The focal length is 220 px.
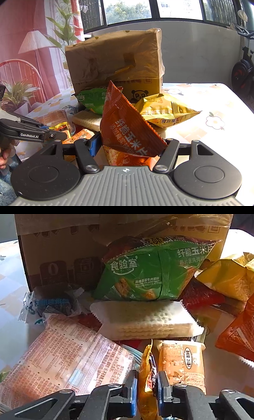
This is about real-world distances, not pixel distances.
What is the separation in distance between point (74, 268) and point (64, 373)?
175 mm

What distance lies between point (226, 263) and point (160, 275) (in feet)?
0.370

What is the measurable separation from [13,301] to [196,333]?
24.8cm

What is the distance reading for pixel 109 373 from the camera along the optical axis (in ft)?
0.492

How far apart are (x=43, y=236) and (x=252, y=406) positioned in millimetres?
257

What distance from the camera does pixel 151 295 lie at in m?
0.228

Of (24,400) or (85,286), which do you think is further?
(85,286)

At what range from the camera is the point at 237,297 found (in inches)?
11.23

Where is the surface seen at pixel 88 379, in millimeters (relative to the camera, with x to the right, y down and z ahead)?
(-25, 40, 137)

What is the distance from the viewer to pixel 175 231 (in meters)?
0.270

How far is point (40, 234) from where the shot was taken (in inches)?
9.14

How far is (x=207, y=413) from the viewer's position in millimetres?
72

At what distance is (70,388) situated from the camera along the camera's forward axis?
12.5 centimetres

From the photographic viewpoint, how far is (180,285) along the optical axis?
0.769 ft

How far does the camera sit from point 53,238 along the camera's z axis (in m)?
0.239

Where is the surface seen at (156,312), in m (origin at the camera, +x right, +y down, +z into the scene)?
(0.030, -0.005, 0.227)

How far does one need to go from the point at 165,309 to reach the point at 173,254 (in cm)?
6.0

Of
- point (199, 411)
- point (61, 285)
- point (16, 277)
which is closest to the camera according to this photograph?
point (199, 411)

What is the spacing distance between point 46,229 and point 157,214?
133 mm

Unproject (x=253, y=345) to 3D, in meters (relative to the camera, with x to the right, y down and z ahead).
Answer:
(0.126, 0.028, 0.192)

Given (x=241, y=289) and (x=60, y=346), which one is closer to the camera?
(x=60, y=346)

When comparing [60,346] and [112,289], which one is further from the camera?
[112,289]

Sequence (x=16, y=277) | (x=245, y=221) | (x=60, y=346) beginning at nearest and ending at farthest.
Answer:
(x=60, y=346) < (x=16, y=277) < (x=245, y=221)
